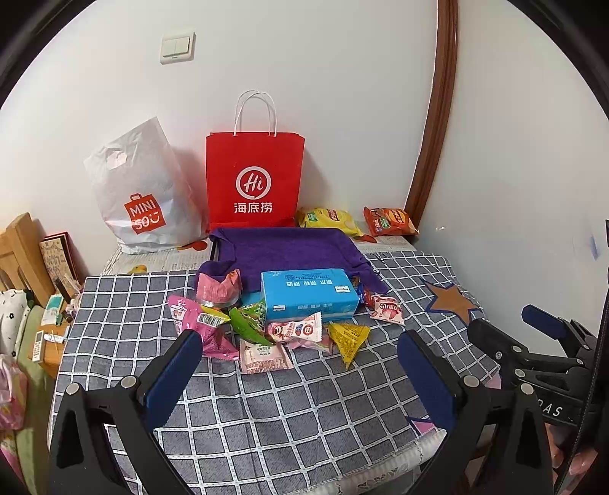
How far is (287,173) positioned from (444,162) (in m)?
0.541

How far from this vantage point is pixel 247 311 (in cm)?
34.0

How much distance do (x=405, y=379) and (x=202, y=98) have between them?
73.8cm

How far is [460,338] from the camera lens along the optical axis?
37.3 cm

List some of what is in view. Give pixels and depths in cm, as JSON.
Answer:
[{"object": "tabletop", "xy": [304, 411], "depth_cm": 26.1}, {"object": "blue box", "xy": [308, 293], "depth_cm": 37.3}]

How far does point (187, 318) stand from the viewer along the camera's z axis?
29.6 centimetres

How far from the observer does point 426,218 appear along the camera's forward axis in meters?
0.766

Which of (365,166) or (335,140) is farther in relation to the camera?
(365,166)

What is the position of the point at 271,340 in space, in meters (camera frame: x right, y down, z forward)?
(-0.042, 0.111, 0.324)

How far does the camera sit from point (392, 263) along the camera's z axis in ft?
1.889

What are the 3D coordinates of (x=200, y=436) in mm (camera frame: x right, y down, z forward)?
(-121, 209, 208)

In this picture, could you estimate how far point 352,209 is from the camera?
0.773m

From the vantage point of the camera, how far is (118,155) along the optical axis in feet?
1.082

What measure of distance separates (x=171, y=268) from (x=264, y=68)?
0.543 m

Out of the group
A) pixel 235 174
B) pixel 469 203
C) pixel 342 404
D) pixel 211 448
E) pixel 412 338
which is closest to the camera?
pixel 412 338

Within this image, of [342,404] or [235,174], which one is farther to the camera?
[235,174]

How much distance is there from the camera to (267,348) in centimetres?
31.6

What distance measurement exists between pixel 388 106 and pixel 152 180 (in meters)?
0.682
